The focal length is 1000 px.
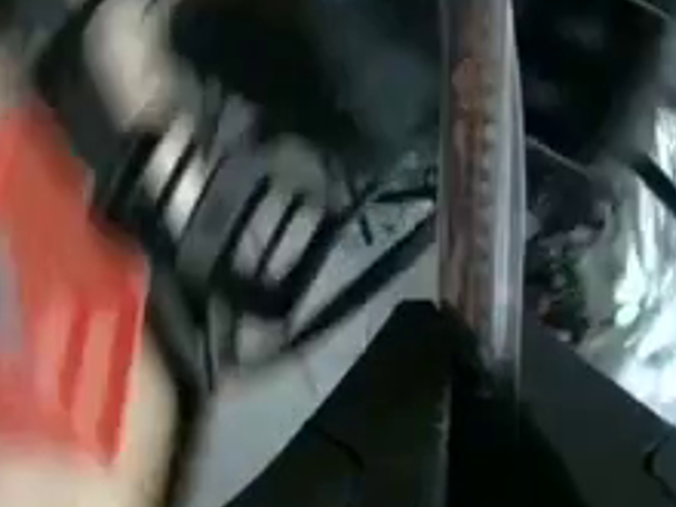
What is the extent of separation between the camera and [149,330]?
0.699m

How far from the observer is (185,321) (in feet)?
2.409

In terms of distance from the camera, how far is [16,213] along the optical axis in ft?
1.614

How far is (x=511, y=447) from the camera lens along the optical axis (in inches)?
3.24

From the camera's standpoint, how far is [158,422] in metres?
0.699

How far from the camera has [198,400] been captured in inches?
29.34

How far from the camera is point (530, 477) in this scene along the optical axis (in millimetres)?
78
